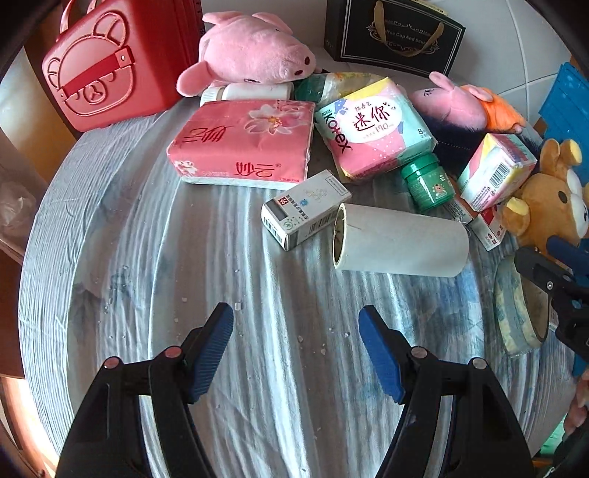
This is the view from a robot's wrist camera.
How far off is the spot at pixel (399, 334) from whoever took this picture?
0.081 meters.
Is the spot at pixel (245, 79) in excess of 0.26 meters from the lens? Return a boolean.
False
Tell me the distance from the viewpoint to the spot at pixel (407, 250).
0.131 meters.
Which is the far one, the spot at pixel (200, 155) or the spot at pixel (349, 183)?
The spot at pixel (349, 183).
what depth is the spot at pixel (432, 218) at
0.138 meters.
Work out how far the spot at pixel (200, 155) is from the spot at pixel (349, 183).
0.127 meters.
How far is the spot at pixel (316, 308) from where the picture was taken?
0.153 meters.
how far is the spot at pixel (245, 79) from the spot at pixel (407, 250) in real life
0.192 meters.
